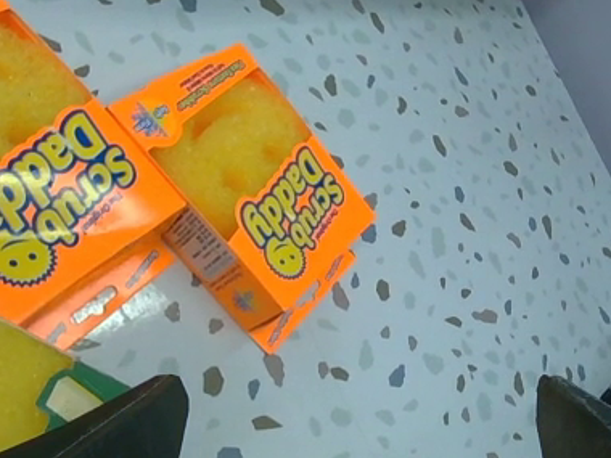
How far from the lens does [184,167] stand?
33.0cm

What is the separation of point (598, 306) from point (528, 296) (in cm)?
11.6

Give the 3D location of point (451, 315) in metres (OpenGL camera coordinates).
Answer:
(0.109, -0.065, -0.460)

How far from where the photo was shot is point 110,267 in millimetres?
329

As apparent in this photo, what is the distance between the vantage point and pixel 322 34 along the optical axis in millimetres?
501

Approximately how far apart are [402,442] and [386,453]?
0.016 metres

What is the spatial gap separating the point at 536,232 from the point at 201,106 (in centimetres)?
35.8

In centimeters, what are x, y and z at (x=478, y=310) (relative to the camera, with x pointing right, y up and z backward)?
(13.6, -6.4, -48.0)

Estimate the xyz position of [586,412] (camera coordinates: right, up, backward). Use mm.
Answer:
(50, -33, -105)

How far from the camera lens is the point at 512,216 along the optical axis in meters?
0.559

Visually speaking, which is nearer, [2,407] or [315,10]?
[2,407]

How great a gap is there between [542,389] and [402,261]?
321 millimetres

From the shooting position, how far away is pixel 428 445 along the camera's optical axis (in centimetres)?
39.8

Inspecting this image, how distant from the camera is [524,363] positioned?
1.600ft

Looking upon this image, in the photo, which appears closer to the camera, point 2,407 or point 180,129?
point 2,407

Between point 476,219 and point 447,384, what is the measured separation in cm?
16.0

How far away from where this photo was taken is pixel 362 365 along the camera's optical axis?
0.394 m

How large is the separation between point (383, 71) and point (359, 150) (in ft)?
0.305

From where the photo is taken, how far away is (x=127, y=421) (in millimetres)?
117

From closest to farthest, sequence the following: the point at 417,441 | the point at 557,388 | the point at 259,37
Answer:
1. the point at 557,388
2. the point at 417,441
3. the point at 259,37

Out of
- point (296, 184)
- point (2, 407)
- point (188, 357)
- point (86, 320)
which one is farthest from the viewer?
point (296, 184)

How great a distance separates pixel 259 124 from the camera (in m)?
0.369

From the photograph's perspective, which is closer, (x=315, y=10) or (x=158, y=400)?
(x=158, y=400)
